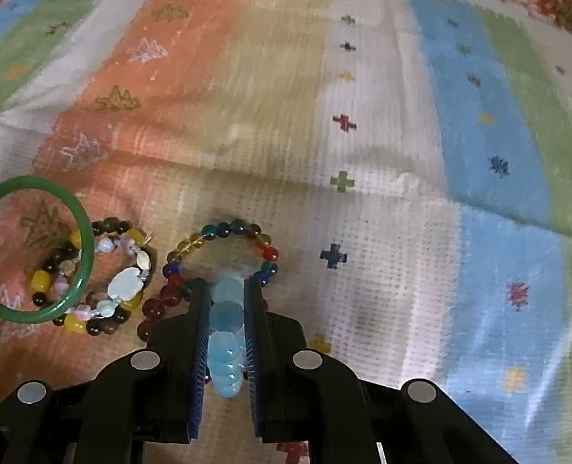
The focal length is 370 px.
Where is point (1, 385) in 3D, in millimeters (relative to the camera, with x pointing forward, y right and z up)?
(159, -167, -100)

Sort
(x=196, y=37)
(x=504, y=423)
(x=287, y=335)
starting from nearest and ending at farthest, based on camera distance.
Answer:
(x=287, y=335) → (x=504, y=423) → (x=196, y=37)

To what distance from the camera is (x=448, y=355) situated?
7.87 inches

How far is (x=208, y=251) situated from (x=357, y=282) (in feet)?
0.300

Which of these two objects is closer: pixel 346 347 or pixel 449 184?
pixel 346 347

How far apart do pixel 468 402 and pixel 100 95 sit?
1.181 feet

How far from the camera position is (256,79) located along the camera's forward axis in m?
0.291

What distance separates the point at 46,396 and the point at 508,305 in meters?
0.257

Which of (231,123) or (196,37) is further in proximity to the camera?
(196,37)

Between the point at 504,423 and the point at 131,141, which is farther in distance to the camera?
the point at 131,141

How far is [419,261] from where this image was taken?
0.736ft

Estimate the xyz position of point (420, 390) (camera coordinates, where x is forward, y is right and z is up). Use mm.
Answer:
(68, 29, -33)

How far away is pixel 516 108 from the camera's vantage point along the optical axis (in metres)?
0.317

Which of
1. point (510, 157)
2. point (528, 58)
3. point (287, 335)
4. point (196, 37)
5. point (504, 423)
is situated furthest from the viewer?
point (528, 58)

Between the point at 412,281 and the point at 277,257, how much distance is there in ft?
0.281

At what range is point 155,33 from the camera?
0.314 metres

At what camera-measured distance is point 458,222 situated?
23.4 centimetres

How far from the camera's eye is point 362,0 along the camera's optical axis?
0.376m

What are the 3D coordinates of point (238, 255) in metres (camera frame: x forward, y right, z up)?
(0.221, -0.029, -0.014)

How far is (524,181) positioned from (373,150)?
0.478 ft

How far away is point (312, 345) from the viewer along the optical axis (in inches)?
7.72

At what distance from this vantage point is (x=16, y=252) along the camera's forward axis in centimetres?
19.7
